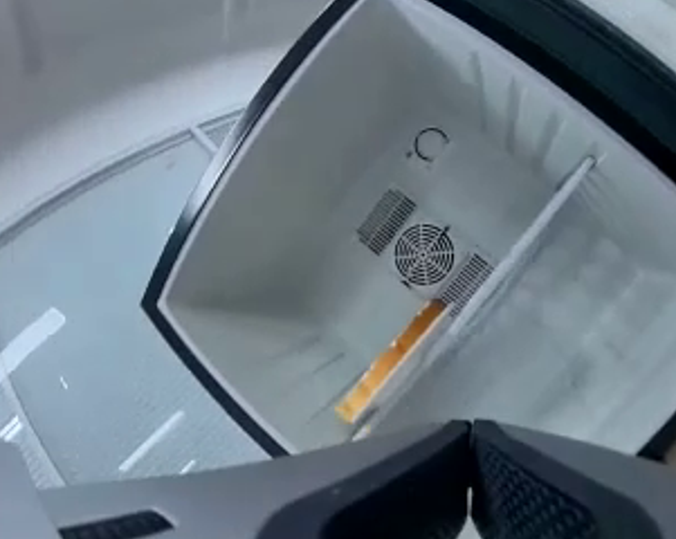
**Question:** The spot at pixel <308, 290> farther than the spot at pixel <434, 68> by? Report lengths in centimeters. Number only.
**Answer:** 20.6

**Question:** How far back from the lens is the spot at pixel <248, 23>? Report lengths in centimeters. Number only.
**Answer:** 217.3

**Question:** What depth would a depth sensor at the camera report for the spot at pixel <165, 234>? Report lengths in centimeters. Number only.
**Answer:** 127.6

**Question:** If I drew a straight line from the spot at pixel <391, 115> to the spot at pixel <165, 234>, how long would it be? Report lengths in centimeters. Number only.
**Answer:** 111.6

